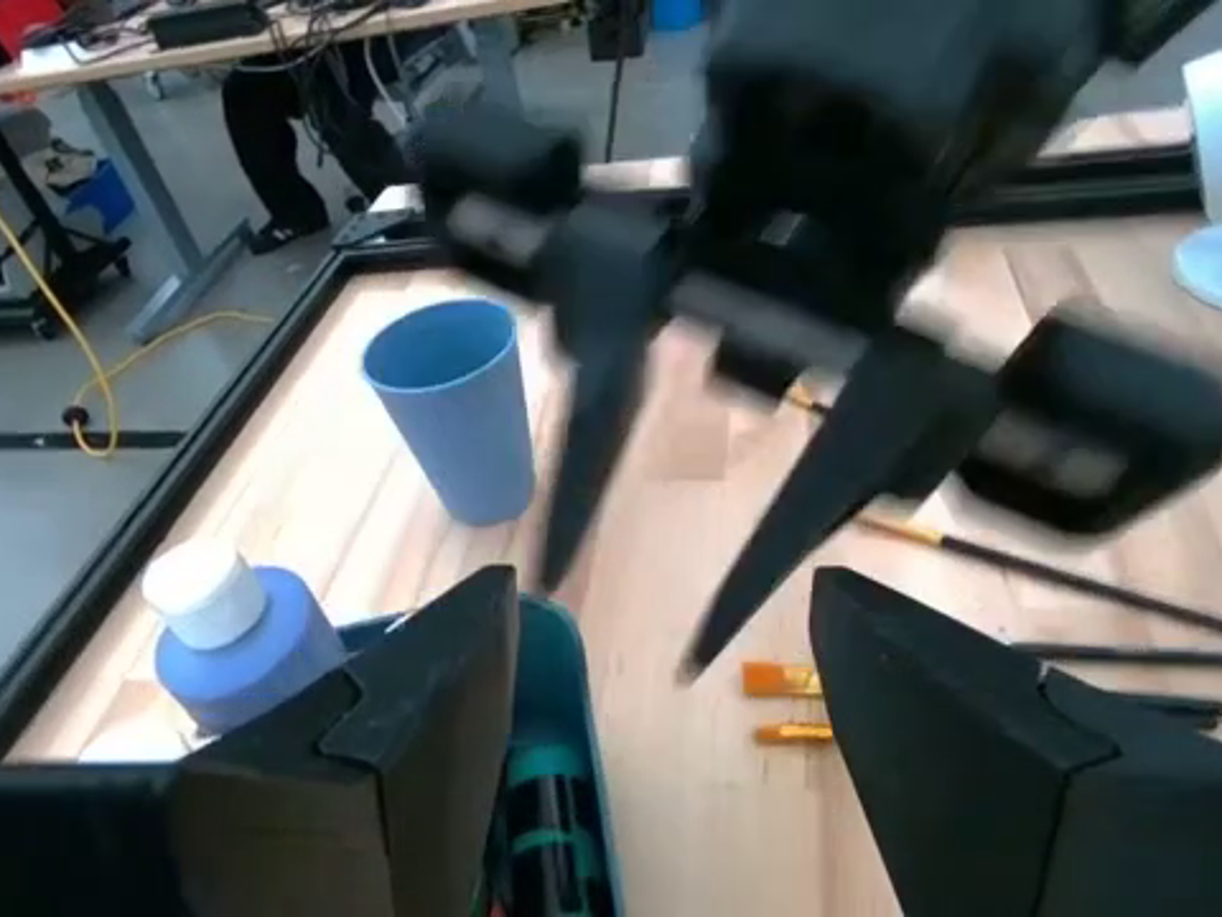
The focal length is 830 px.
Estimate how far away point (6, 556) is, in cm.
190.9
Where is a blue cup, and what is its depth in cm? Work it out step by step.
Location: (444, 355)
Edge pixels: (434, 306), (464, 523)
Size in pixels = sqrt((464 - 434)^2 + (523 - 306)^2) = 219 px
Real size ≈ 12.0 cm
Depth = focal length * real size / size in pixels = 830 * 12.0 / 219 = 45.5 cm
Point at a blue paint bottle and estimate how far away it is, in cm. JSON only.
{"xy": [245, 640], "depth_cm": 23.8}
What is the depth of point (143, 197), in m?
2.69
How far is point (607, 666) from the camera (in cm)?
38.4
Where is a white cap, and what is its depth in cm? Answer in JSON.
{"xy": [199, 584], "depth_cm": 23.0}
